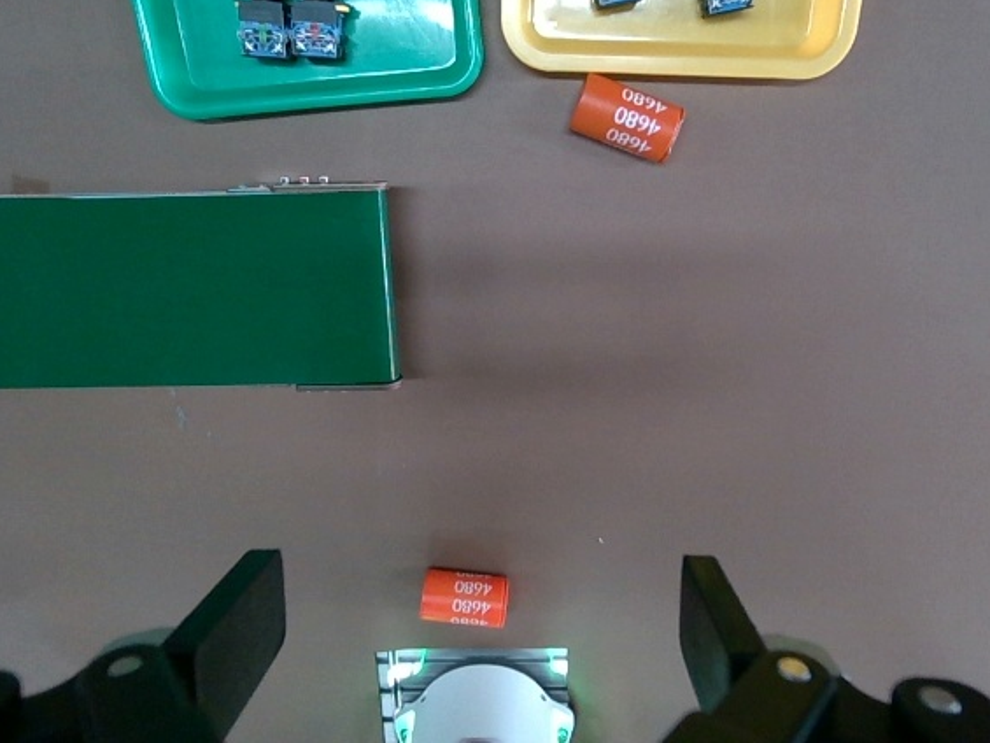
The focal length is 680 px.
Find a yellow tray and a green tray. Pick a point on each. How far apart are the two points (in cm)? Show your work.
Yellow tray: pixel (796, 34), depth ~ 52.4 cm
Green tray: pixel (414, 49), depth ~ 52.7 cm
Gap in the image plane ~ 29.8 cm
Depth gap = 52.7 - 52.4 = 0.3 cm
Total distance = sqrt(gap in the image plane**2 + depth gap**2) = sqrt(29.8**2 + 0.3**2) = 29.8 cm
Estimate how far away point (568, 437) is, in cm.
62.7
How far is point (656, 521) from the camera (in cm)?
65.6
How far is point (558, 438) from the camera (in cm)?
62.8
